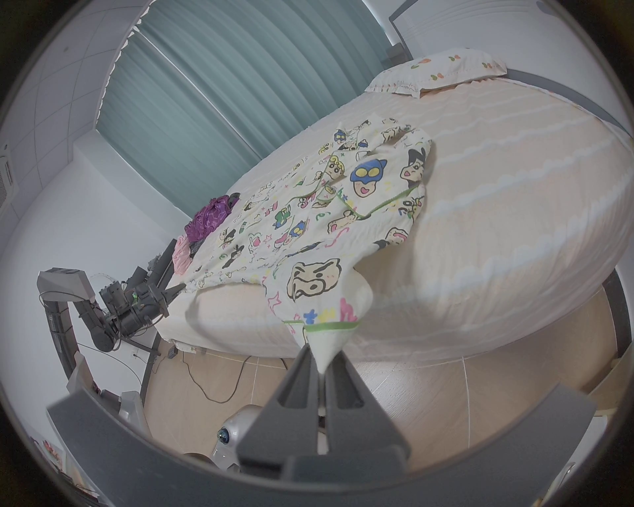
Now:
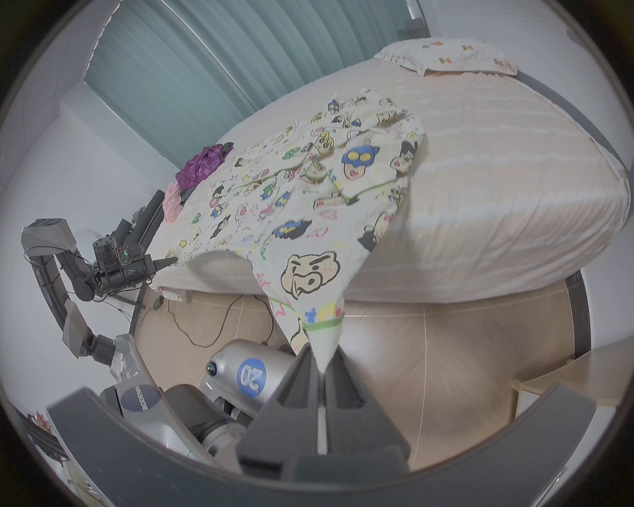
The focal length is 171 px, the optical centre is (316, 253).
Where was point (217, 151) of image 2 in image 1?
[223, 202]
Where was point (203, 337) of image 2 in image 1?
[218, 391]
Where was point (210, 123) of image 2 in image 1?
[219, 174]
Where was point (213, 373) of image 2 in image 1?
[225, 441]
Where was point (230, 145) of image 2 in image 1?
[236, 195]
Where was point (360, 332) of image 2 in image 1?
[391, 388]
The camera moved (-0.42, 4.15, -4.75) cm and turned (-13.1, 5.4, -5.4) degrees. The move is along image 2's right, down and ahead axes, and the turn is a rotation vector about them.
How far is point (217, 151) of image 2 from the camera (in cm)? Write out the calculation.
Same point in image 1: (223, 202)
Lens distortion: too large to triangulate
Depth by eye: about 70.1 cm
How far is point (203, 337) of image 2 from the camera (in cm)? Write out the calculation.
Same point in image 1: (218, 391)
Lens distortion: too large to triangulate
Depth by eye: about 84.3 cm
